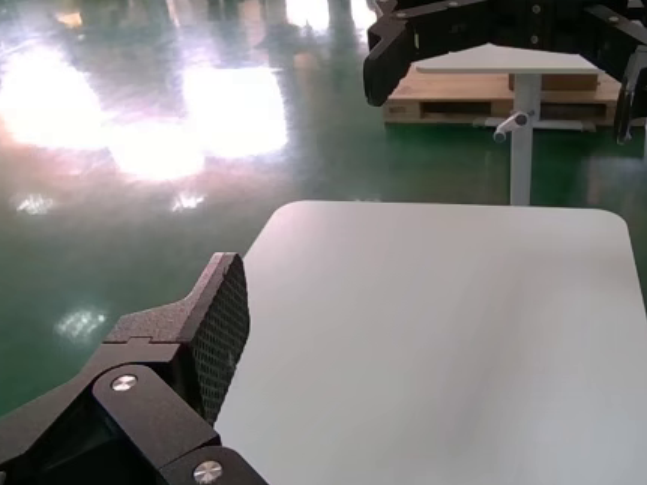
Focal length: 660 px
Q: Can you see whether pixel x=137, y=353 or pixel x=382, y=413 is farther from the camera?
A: pixel x=382, y=413
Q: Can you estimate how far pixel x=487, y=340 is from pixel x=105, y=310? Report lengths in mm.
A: 1470 millimeters
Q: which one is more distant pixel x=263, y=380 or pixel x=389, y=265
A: pixel x=389, y=265
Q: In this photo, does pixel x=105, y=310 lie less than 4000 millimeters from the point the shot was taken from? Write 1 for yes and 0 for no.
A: 1
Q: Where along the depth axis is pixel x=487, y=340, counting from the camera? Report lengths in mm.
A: 742 millimeters
